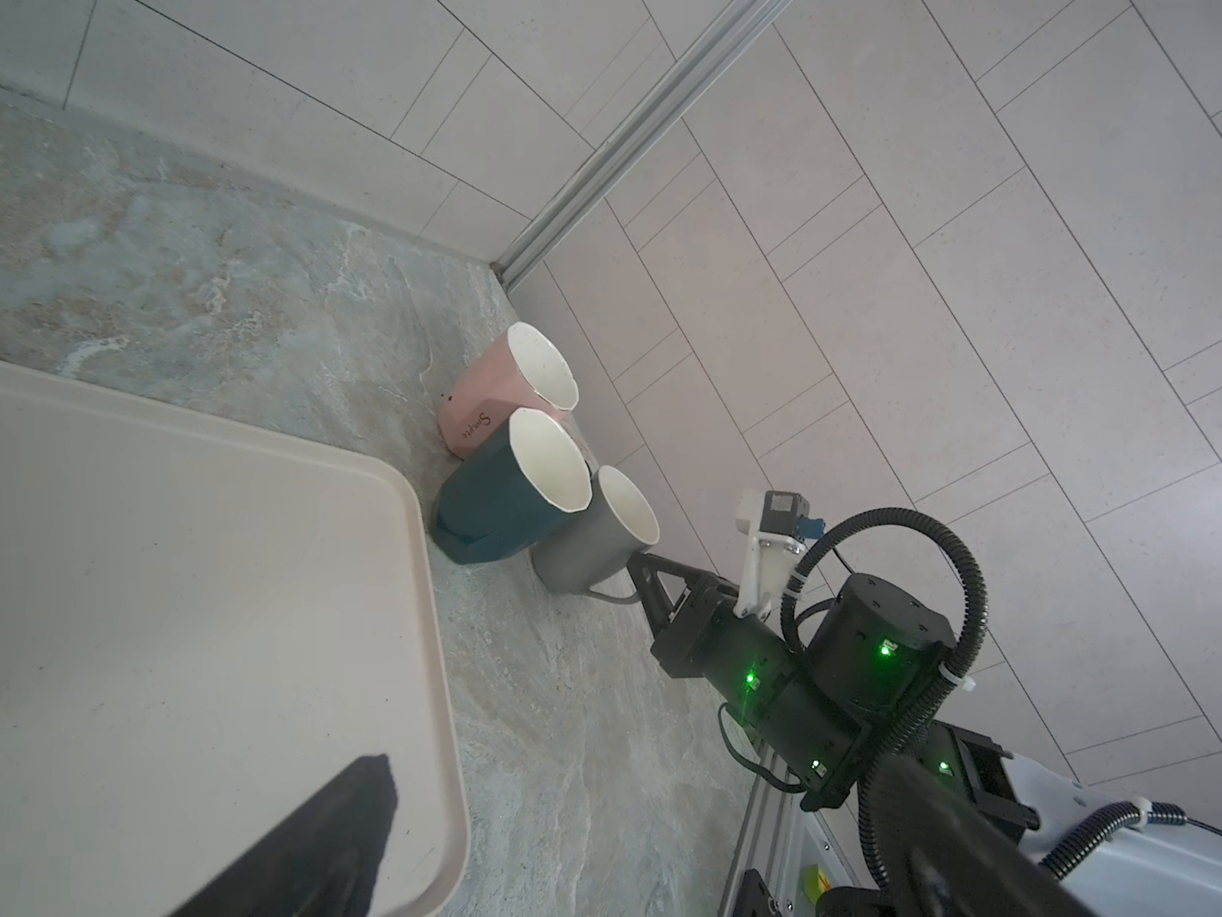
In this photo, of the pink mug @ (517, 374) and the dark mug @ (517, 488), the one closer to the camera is the dark mug.
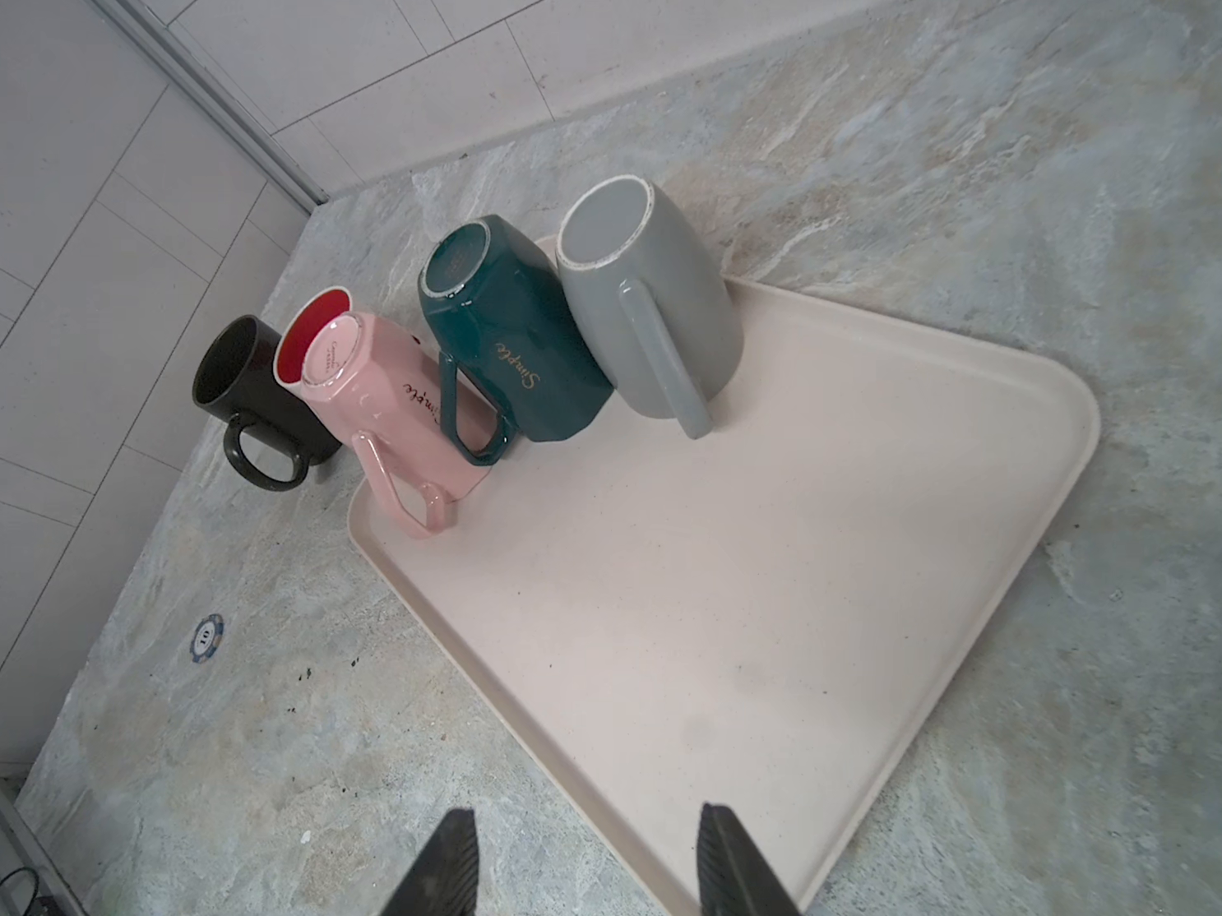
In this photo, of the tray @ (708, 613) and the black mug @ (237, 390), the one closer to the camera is the tray.
